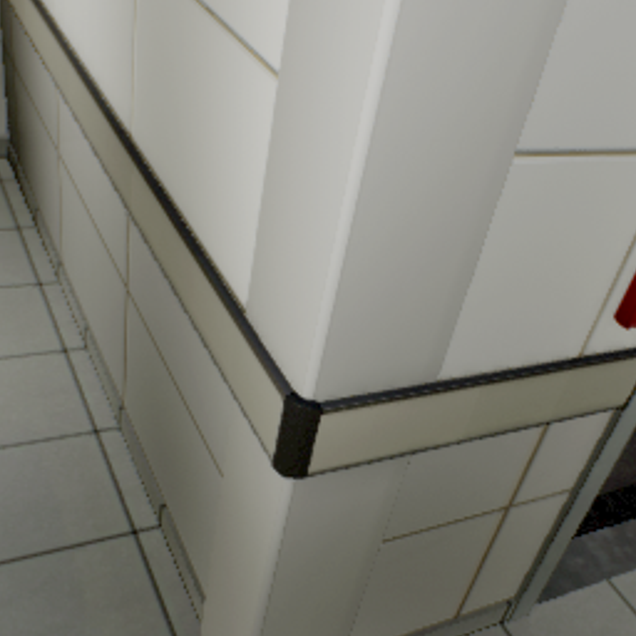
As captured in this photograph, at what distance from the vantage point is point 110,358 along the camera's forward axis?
300 cm

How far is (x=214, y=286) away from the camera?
1.73 meters

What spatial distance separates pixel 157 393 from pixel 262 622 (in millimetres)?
872

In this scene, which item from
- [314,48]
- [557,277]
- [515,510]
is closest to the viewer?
[314,48]

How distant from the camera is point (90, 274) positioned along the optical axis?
3.11 meters

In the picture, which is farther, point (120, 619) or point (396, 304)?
point (120, 619)

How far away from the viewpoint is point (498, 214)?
4.69ft

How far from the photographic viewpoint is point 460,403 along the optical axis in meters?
1.62

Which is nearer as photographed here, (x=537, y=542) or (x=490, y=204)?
(x=490, y=204)

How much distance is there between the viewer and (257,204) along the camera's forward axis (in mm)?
1607

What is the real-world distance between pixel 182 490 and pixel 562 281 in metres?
1.30

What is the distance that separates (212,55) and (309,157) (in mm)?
526

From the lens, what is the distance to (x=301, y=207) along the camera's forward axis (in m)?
1.38

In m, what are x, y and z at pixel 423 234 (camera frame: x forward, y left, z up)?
(1.34, -0.18, 0.13)

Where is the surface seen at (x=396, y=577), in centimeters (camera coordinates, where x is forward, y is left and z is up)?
(204, -21, -70)

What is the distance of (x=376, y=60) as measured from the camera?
1128 millimetres

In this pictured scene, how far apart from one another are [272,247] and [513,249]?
1.48 ft

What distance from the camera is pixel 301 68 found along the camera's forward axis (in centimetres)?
132

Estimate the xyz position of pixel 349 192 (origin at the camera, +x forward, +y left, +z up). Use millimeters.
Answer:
(1232, -50, 183)

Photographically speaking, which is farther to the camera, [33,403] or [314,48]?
[33,403]

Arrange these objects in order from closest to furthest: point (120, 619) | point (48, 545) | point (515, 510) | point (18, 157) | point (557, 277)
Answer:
point (557, 277), point (515, 510), point (120, 619), point (48, 545), point (18, 157)

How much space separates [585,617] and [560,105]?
1.90 m

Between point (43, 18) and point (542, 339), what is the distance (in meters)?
2.22
